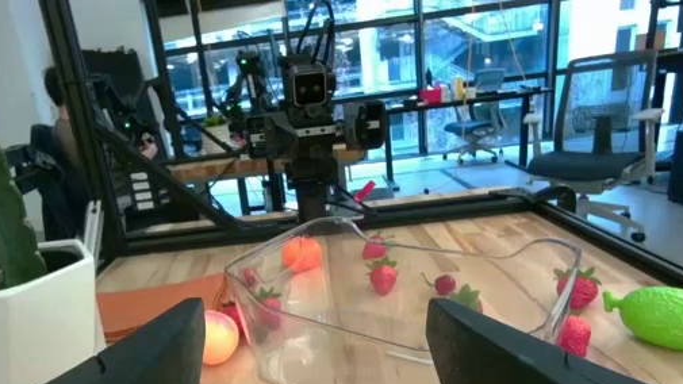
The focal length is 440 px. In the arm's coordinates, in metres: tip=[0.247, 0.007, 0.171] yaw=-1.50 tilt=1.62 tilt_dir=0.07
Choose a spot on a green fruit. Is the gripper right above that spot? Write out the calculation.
Green fruit: at (671, 317)
Going straight down, the gripper lands: below the picture
Error right in the picture ≈ 0.287 m
Error up in the picture ≈ 0.224 m
Picture right, in the arm's axes = (cos(yaw), sin(yaw)) = (cos(-1.50), sin(-1.50)) = (0.071, -0.997)
Picture up, in the arm's axes = (-sin(yaw), cos(yaw)) = (0.997, 0.071)
Move = error right × picture right + error up × picture up = 0.287 × (0.071, -0.997) + 0.224 × (0.997, 0.071) = (0.244, -0.270) m
Goal = tip + move = (0.247, 0.007) + (0.244, -0.270) = (0.491, -0.263) m
Length of the move = √(0.244² + (-0.270)²) = 0.364 m
Lined up (within 0.02 m)? 0.364 ≥ 0.02, so no
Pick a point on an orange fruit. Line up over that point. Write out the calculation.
Orange fruit: at (302, 249)
Going straight down, the gripper lands: below the picture
Error right in the picture ≈ -0.009 m
Error up in the picture ≈ 0.381 m
Picture right, in the arm's axes = (cos(yaw), sin(yaw)) = (cos(-1.50), sin(-1.50)) = (0.071, -0.997)
Picture up, in the arm's axes = (-sin(yaw), cos(yaw)) = (0.997, 0.071)
Move = error right × picture right + error up × picture up = -0.009 × (0.071, -0.997) + 0.381 × (0.997, 0.071) = (0.379, 0.036) m
Goal = tip + move = (0.247, 0.007) + (0.379, 0.036) = (0.626, 0.043) m
Length of the move = √(0.379² + 0.036²) = 0.381 m
Lined up to begin with (within 0.02 m)? 0.381 ≥ 0.02, so no
